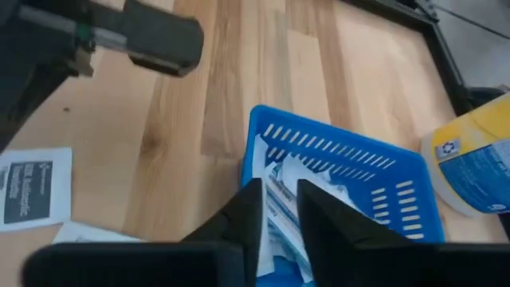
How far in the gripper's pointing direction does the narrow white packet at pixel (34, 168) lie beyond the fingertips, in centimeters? 5 cm
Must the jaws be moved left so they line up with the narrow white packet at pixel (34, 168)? yes
